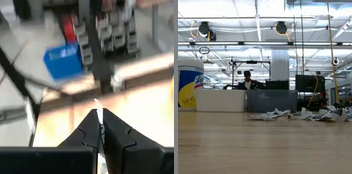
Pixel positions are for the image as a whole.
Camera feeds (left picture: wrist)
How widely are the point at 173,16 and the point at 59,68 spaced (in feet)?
8.592

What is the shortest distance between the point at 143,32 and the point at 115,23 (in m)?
1.134

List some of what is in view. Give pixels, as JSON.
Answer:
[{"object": "packet", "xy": [100, 117]}]

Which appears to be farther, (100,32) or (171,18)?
(171,18)

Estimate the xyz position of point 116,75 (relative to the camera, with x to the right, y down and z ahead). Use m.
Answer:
(0.157, -0.063, 0.829)

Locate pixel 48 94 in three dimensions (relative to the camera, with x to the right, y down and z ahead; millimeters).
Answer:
(-213, 42, 862)

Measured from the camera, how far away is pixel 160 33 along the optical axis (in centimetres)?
281.6

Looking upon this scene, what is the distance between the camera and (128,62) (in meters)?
2.338

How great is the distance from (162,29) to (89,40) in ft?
9.237

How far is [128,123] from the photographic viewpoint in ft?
1.953

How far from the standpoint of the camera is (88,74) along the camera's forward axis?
2464 millimetres

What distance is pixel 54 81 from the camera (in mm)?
2427

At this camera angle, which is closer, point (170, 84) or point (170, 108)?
point (170, 108)

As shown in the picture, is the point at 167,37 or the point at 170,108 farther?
the point at 167,37

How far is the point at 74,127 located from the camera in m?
0.649

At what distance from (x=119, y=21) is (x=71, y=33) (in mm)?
875

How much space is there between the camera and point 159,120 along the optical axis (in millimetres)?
565

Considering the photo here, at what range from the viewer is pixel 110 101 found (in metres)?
0.712
